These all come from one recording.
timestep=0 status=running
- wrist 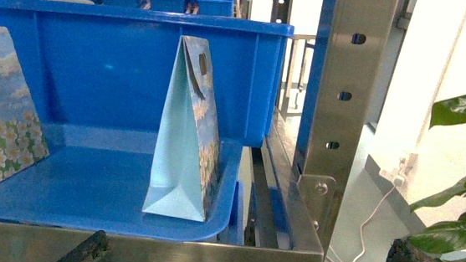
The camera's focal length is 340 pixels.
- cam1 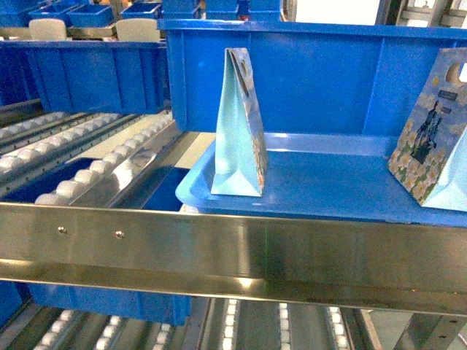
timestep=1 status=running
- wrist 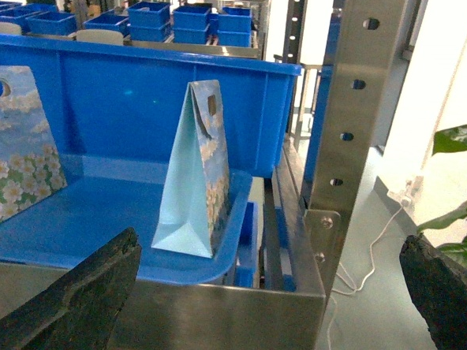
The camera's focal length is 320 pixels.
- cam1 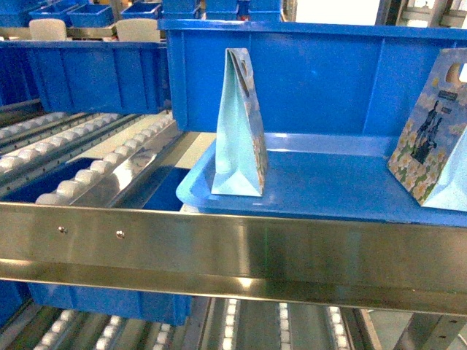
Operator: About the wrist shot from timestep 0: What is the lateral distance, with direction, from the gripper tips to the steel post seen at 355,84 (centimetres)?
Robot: right: 10.7 centimeters
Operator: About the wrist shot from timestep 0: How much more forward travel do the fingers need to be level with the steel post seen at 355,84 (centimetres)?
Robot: 21.8 centimeters
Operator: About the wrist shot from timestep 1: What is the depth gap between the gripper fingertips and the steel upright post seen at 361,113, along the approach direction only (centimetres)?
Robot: 19.9 centimeters
